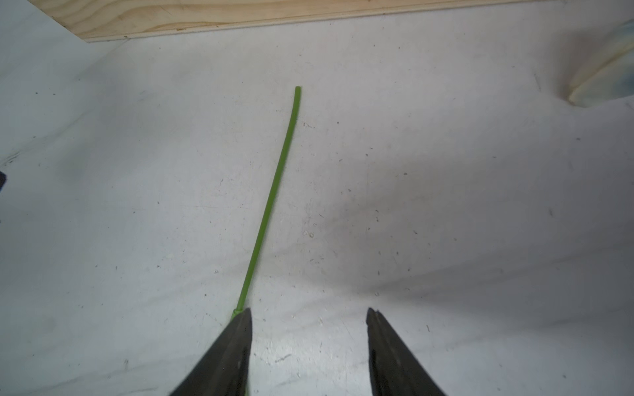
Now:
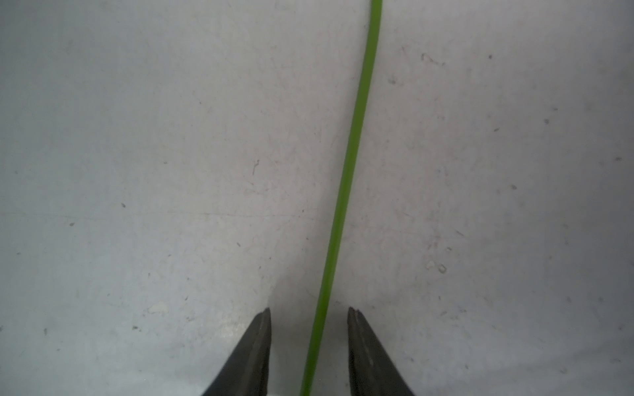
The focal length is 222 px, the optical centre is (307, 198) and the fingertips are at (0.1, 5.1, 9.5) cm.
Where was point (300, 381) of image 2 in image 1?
[237, 297]
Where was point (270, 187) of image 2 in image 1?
[227, 192]
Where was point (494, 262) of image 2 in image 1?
[339, 231]
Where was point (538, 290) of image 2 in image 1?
[362, 247]
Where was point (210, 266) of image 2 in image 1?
[196, 233]
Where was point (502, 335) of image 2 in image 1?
[343, 272]
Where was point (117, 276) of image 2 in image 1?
[152, 239]
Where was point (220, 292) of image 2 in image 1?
[200, 247]
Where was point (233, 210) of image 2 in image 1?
[209, 204]
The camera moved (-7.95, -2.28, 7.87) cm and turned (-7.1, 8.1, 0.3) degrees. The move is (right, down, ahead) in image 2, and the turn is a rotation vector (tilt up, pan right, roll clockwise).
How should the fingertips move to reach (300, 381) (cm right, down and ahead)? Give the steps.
Same point in image 1: (237, 297)
Lens distortion: small
Without the rotation = (237, 297) rotated by (7.1, -8.1, -0.3) degrees = (205, 270)
Disparity in y = 270 - 381 = -111 px
Pixels from centre = 270 - 198 = 72 px
Depth = (focal length * move down - pixels from centre * move ahead) / disparity = (222 * (-2.28) - 72 * 7.87) / (-111) = (-506.16 - 566.64) / (-111) = -1072.8 / (-111) = 9.7 cm
Right of the camera ≈ -0.3 cm
Down from the camera ≈ 7.4 cm
Offset = (right, down, depth) - fingertips = (-0.3, 7.4, 9.7) - (0.1, 5.1, 9.5) = (-0.4, 2.3, 0.2) cm
If I closed now, would that point be between the fingertips? no
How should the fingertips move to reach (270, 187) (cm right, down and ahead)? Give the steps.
Same point in image 1: (227, 192)
Lens distortion: small
Without the rotation = (227, 192) rotated by (7.1, -8.1, -0.3) degrees = (188, 163)
Disparity in x = 188 - 270 = -82 px
Pixels from centre = 188 - 307 = -119 px
Depth = (focal length * move right - pixels from centre * move ahead) / disparity = (222 * (-7.95) - (-119) * 7.87) / (-82) = (-1764.9 - (-936.53)) / (-82) = -828.37 / (-82) = 10.1 cm
Right of the camera = (x - centre x) * depth / focal length = (270 - 307) * 10.1 / 222 = -1.7 cm
Down from the camera = (y - centre y) * depth / focal length = (187 - 198) * 10.1 / 222 = -0.5 cm
Offset = (right, down, depth) - fingertips = (-1.7, -0.5, 10.1) - (0.1, 5.1, 9.5) = (-1.8, -5.6, 0.6) cm
If I closed now, would that point be between the fingertips? no
